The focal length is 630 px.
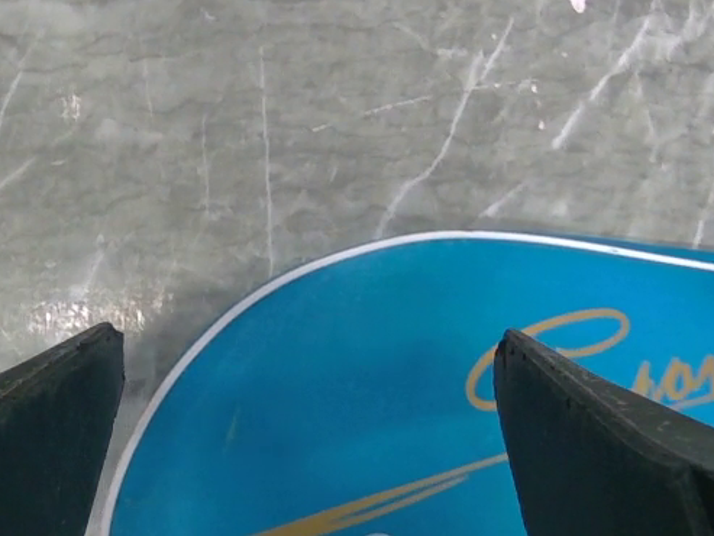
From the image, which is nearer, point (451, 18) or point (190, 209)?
point (190, 209)

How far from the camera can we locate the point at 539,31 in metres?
0.270

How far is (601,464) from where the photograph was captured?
3.55 inches

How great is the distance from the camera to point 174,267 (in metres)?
0.222

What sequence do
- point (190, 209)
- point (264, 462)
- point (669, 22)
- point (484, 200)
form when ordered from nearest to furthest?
point (264, 462) → point (190, 209) → point (484, 200) → point (669, 22)

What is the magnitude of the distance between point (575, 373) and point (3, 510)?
0.097m

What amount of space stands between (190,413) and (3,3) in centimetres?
15.8

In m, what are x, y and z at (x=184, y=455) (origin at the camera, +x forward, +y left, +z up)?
(0.192, 0.053, -0.058)

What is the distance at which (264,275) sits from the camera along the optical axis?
23.0cm

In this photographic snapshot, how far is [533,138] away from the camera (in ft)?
0.867

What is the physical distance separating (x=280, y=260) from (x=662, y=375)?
149mm

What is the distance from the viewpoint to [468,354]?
0.218m

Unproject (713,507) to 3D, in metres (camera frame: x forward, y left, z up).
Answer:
(0.065, -0.036, -0.024)

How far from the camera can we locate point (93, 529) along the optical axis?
20.5 centimetres

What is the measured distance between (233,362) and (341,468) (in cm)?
4.9

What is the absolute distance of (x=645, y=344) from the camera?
0.777 ft

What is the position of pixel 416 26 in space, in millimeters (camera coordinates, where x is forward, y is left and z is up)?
(255, -24, 98)

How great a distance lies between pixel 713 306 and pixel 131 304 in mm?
222

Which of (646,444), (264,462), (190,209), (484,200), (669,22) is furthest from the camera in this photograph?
(669,22)

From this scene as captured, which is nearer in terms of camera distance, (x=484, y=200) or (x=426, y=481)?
(x=426, y=481)

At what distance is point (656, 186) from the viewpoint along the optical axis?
0.912ft

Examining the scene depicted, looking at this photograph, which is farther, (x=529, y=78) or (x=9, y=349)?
(x=529, y=78)

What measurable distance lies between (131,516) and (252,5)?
18.6 centimetres
